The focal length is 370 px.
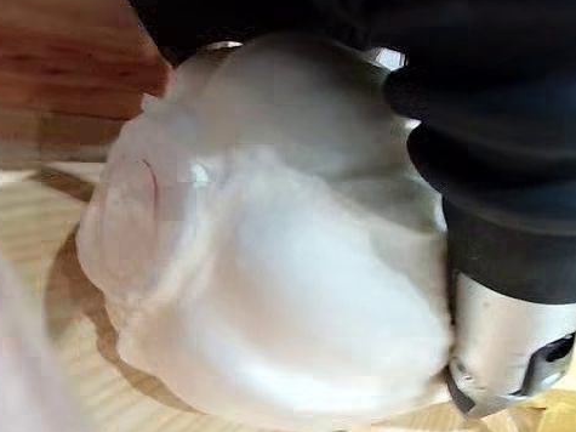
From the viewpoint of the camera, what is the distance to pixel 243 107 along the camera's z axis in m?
0.093

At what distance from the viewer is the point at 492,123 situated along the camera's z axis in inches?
2.28

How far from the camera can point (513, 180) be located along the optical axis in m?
0.065

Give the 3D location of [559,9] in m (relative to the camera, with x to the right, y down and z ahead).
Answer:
(0.033, -0.025, 0.045)

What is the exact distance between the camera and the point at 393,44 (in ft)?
0.212

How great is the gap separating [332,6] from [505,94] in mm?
33

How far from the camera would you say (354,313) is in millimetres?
76

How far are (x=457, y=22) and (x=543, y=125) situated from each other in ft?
0.065

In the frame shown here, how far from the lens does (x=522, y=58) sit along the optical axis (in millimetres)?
52

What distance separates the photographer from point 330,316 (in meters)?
0.076

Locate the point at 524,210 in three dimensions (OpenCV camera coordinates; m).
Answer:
(0.044, -0.001, 0.065)

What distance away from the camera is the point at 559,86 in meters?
0.052

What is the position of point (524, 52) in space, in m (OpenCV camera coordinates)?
(0.034, -0.023, 0.051)

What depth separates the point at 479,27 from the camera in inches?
2.05
